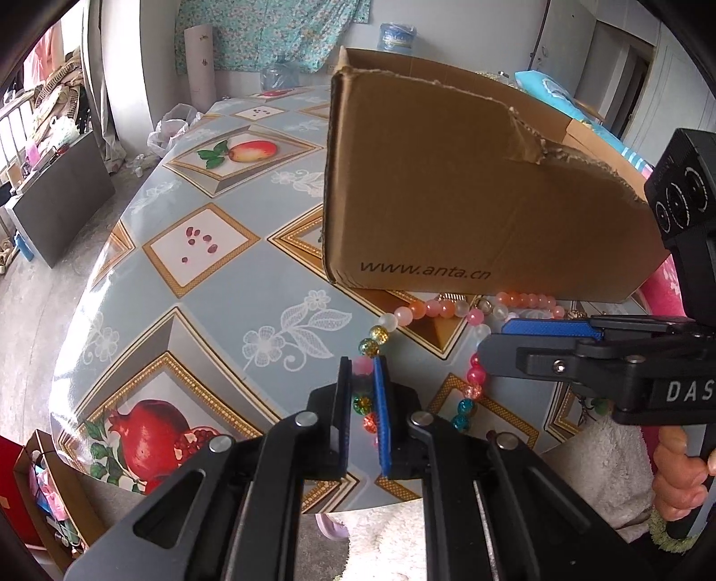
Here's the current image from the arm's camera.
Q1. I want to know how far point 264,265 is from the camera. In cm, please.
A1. 16.2 cm.

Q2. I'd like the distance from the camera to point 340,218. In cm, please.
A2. 11.5 cm.

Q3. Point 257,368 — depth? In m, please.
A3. 0.125 m.

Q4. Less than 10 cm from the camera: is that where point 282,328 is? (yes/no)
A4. No.

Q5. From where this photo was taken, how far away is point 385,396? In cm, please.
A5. 9.1 cm.

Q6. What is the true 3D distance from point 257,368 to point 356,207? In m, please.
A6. 0.088 m.

